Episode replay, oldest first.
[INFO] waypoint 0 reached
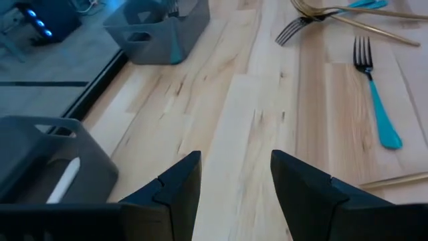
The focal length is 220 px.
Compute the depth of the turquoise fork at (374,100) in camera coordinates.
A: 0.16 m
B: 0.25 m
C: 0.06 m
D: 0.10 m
B
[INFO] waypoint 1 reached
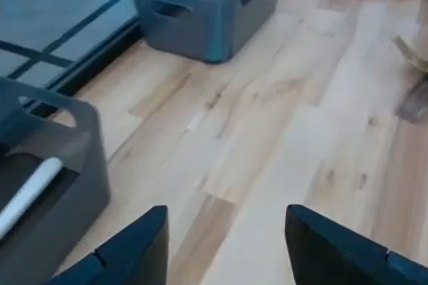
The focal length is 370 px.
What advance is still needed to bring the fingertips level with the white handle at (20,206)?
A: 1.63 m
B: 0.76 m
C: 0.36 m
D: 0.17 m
D
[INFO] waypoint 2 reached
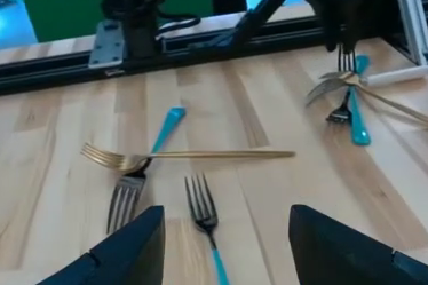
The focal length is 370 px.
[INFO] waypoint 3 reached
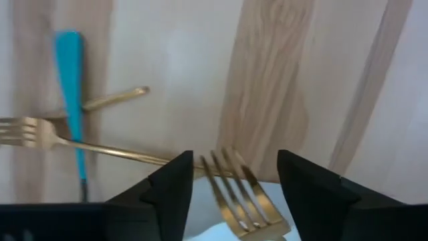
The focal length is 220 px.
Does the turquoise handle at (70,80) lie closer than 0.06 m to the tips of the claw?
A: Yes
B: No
B
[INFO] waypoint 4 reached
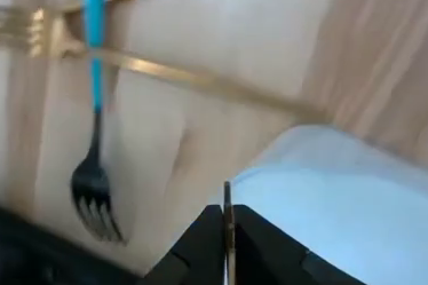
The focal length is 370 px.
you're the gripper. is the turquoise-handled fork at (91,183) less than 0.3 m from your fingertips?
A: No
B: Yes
B
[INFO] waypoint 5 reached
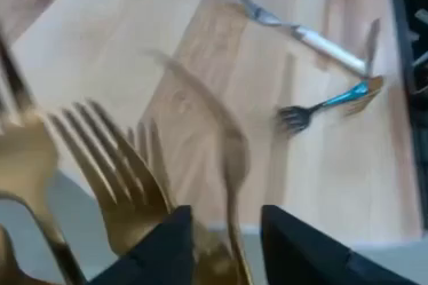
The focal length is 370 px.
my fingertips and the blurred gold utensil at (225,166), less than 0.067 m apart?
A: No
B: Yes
A
